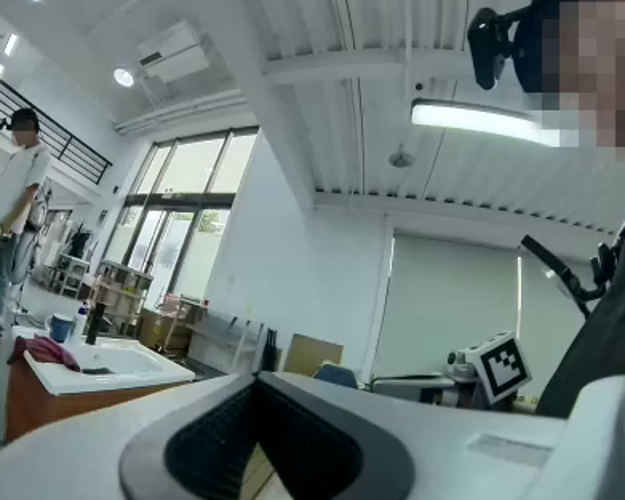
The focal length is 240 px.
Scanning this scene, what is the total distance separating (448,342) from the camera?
105.57 inches

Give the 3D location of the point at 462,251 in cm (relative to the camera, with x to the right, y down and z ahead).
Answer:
(195.2, 1.7, 302.1)

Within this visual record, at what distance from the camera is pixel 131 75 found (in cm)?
379.3

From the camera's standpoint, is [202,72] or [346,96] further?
[202,72]

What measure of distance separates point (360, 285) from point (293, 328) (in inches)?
38.49

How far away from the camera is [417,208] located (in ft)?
10.089

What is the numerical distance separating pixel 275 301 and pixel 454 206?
2.584 meters

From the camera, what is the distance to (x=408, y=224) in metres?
3.146

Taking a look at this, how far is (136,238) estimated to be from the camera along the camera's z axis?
432.4cm

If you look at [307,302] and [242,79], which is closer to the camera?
[242,79]

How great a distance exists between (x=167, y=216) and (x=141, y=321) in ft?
8.825

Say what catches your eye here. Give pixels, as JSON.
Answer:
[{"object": "sink", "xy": [114, 368]}]

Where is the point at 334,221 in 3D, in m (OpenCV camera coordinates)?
(0.309, -0.393, 3.333)

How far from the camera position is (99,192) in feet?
15.739

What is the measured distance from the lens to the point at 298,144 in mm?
2436

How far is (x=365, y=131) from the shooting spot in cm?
222.0

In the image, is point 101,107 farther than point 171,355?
Yes

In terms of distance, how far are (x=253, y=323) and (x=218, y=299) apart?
0.969m
